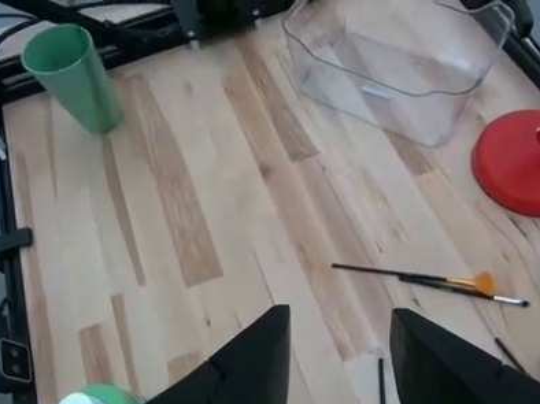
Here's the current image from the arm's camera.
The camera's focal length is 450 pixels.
Q1. More than 20 cm wide: is that true of the green cup @ column 60, row 56?
A1. Nope

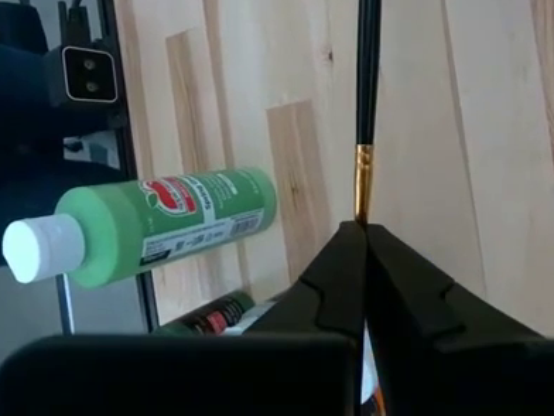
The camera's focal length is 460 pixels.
Q2. More than 6 cm wide: is that true of the bigger green bottle?
A2. Nope

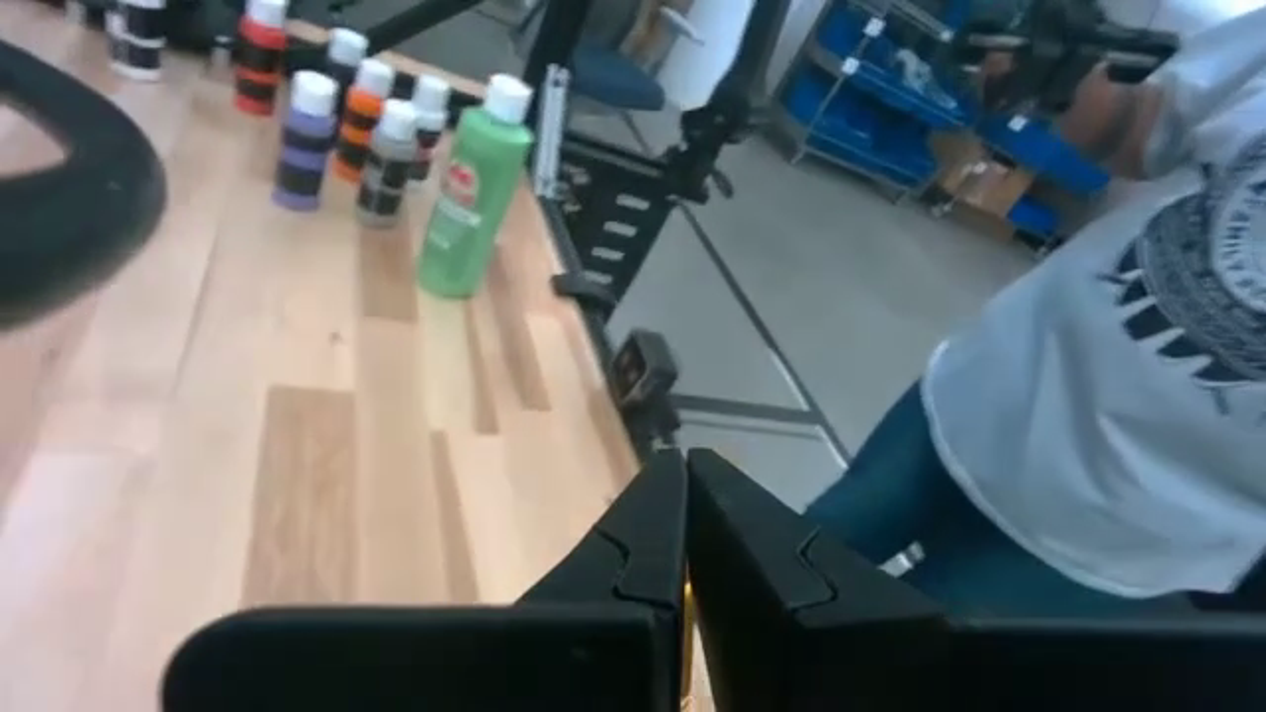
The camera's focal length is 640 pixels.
Q3. More than 9 cm wide: is that true of the green bottle @ column 495, row 137?
A3. Nope

